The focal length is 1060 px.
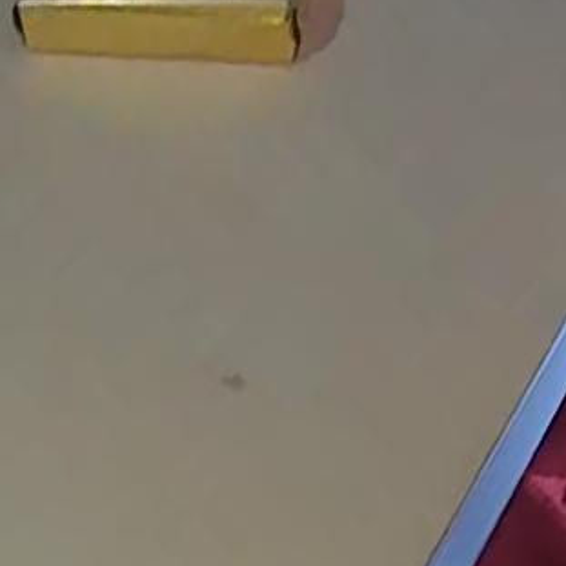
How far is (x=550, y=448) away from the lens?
0.47m

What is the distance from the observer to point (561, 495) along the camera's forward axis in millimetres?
482

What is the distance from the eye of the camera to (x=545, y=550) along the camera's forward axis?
17.58 inches

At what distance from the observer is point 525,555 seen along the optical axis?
17.43 inches

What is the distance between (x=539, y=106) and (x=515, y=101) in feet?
0.03

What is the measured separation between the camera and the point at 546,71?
388mm

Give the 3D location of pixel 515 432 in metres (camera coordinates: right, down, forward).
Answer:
(0.071, 0.045, 0.316)

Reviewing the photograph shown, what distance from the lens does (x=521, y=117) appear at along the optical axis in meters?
0.39

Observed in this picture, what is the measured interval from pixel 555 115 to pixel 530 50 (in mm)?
27

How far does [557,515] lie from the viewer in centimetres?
44.4

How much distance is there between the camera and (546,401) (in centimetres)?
32.1

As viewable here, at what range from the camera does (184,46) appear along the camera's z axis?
37.0 centimetres

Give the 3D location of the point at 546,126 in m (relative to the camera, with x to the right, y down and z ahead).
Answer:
(0.096, -0.057, 0.387)

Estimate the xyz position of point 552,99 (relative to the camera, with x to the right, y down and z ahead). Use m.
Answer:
(0.097, -0.066, 0.386)
